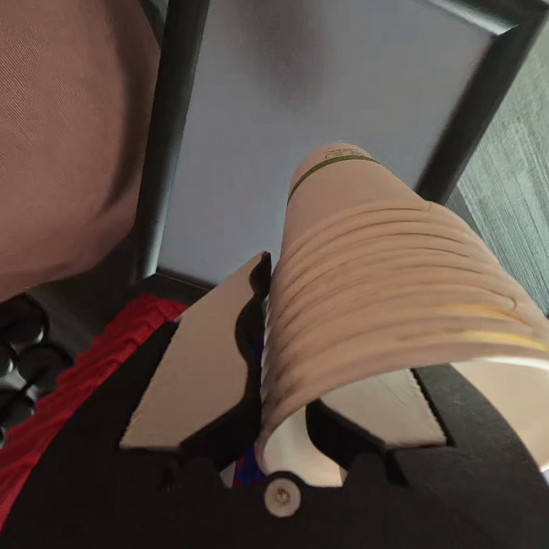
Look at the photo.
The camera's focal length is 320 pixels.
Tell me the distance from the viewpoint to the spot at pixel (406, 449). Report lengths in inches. Looks like 2.4 inches.
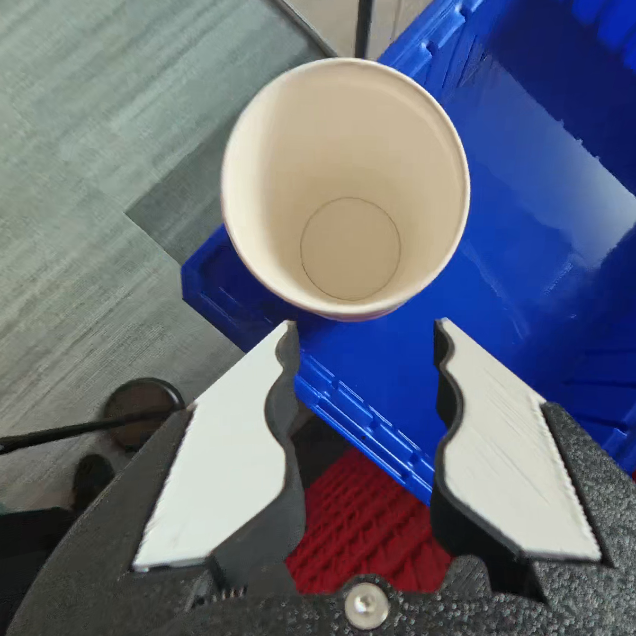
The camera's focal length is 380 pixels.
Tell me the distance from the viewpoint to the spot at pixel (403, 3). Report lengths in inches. Looks like 57.8 inches.
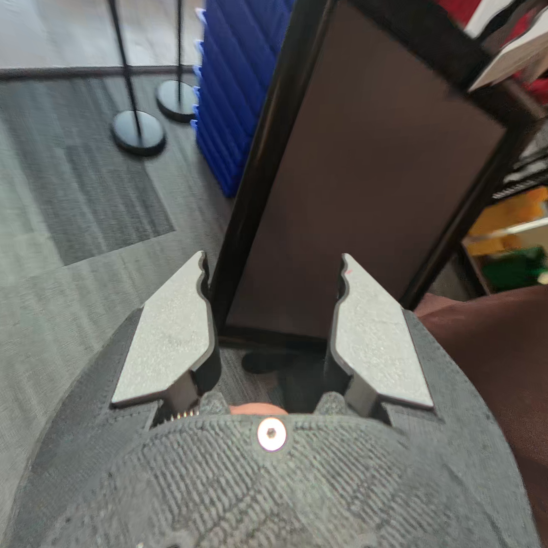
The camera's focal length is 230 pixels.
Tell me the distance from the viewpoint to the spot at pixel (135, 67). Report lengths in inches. Looks like 47.4 inches.
